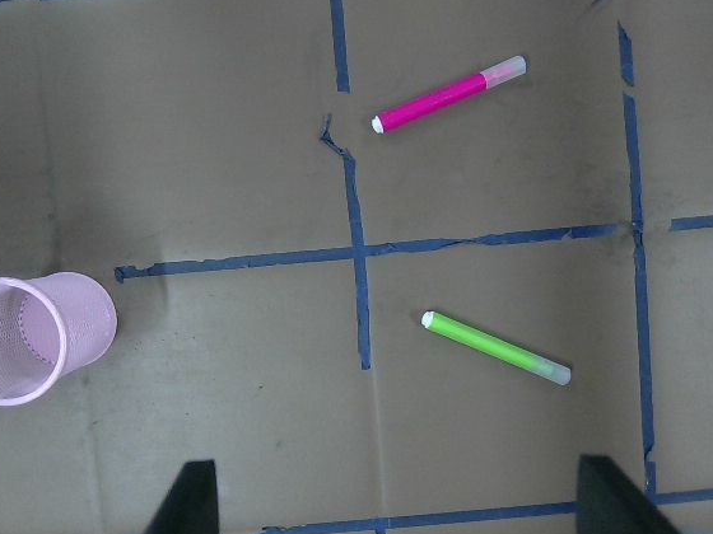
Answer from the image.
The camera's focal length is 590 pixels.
Say the depth of the point at x=163, y=267. Use cm.
~50.1 centimetres.
Say the depth of the point at x=147, y=509. Use cm.
~51.7 centimetres.
Say the depth of the point at x=173, y=121. Use cm.
~49.1 centimetres.
Say the depth of the point at x=699, y=38. Use cm.
~49.0 centimetres.
Say the depth of the point at x=520, y=291. Use cm.
~50.5 centimetres.
Say the depth of the point at x=285, y=46. Use cm.
~48.8 centimetres.
Give me the depth of the point at x=515, y=340. Use cm.
~50.8 centimetres.
What is the true 3D distance from the point at x=163, y=267 to the point at x=520, y=291 (cm)?
~30.5 centimetres.
